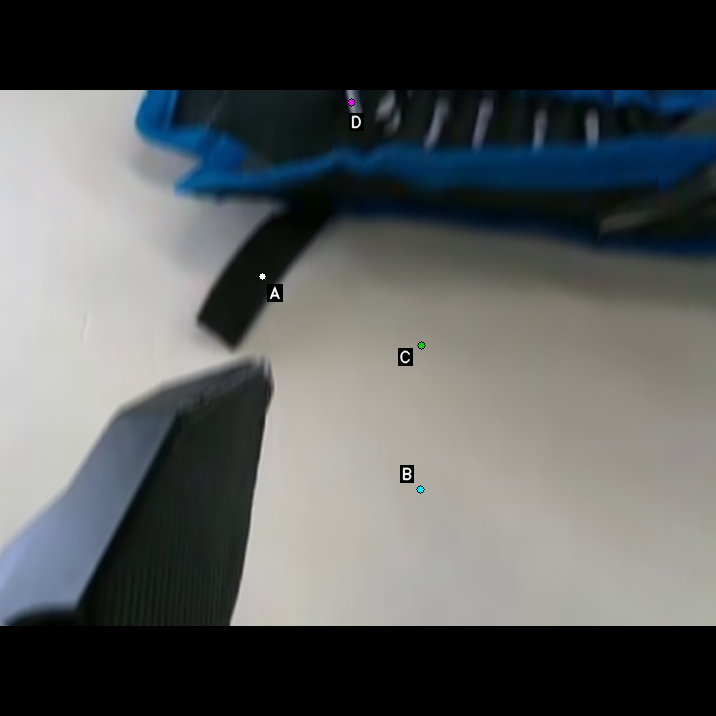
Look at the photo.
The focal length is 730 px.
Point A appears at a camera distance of 20.9 cm.
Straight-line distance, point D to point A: 7.6 cm.
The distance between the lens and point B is 16.8 cm.
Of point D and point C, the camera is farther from point D.
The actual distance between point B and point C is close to 4.3 cm.
